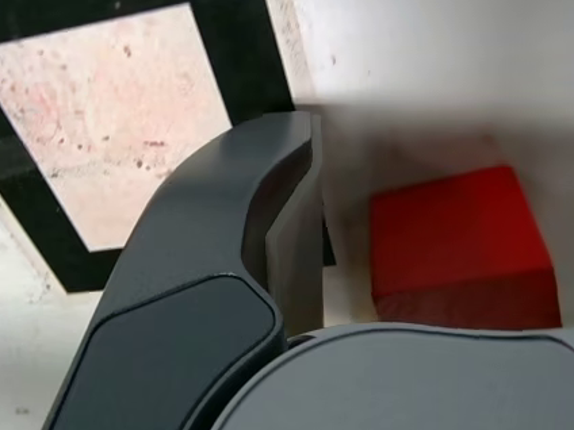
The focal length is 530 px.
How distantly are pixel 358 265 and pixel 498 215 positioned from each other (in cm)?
5.1

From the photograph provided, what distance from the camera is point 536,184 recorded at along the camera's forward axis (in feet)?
0.467

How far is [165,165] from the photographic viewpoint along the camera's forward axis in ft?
0.498

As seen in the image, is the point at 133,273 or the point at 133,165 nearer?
the point at 133,273

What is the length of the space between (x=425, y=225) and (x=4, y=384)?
199 millimetres

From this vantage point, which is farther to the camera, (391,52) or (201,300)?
(391,52)

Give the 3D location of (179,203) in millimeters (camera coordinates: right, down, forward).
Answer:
(-18, -2, 92)

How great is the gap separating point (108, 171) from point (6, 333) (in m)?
0.100

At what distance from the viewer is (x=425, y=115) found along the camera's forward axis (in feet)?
0.437

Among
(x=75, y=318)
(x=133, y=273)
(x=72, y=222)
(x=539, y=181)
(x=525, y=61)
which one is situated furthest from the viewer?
(x=75, y=318)

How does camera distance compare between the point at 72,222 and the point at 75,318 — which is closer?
the point at 72,222

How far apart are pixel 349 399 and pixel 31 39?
12.1 cm

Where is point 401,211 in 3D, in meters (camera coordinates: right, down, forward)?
(0.031, -0.001, 0.142)

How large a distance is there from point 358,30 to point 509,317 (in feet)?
0.252

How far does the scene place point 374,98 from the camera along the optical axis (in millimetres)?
131

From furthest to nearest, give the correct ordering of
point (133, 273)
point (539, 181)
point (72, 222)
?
point (72, 222), point (539, 181), point (133, 273)

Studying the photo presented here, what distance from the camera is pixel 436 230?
0.134 metres

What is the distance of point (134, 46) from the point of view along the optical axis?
0.130 meters

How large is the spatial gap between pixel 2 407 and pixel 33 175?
0.471 feet

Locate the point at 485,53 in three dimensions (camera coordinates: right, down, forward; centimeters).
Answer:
(4.7, -3.8, 12.1)

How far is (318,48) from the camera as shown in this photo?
125 millimetres

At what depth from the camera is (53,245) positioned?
177 mm

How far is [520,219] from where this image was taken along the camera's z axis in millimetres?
127
